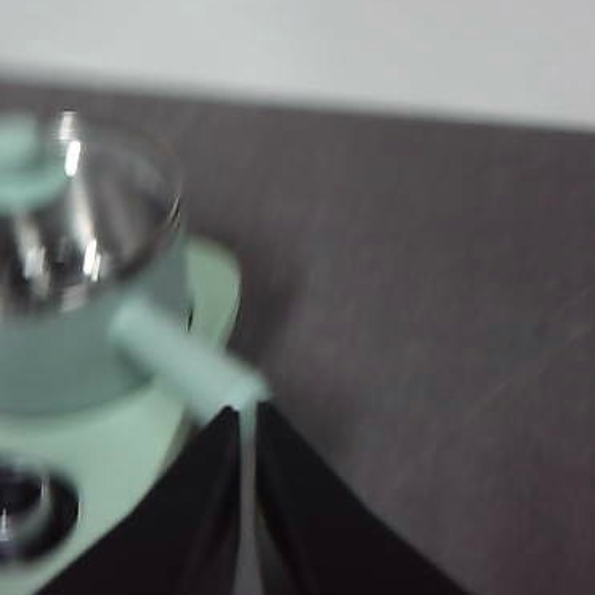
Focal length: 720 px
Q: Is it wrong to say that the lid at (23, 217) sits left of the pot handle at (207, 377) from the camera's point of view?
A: No
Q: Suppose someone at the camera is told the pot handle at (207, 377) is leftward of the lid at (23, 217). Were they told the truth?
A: No
